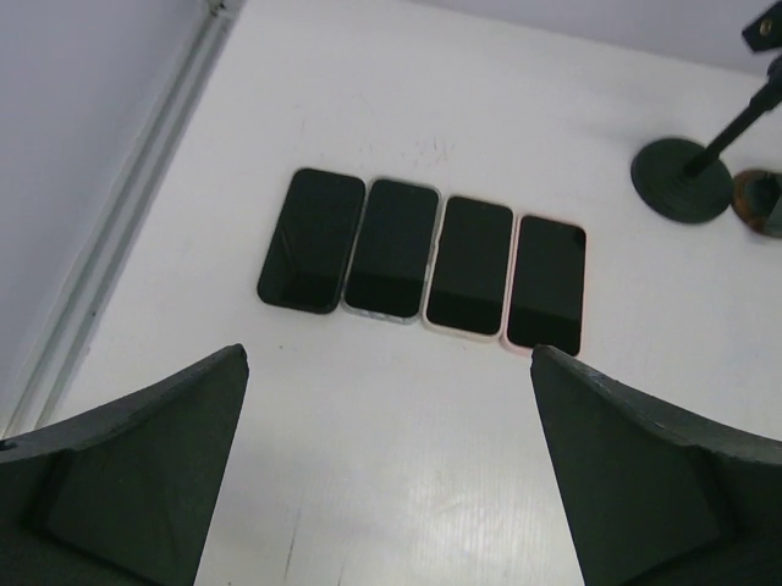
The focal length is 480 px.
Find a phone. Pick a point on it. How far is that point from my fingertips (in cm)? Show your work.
Where the fingertips would meet: pixel (388, 356), depth ≈ 14.9 cm
Phone: pixel (302, 275), depth ≈ 44.0 cm
Forward = object depth - fingertip depth = 44.0 - 14.9 = 29.1 cm
Right of the fingertips ≈ -8.2 cm
Down from the fingertips ≈ -4.0 cm
Distance = √(forward² + right² + down²) = √(29.1² + (-8.2)² + (-4.0)²) = 30.5 cm
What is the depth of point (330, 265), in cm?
44.6
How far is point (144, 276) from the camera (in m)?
0.438
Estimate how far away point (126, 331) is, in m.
0.417
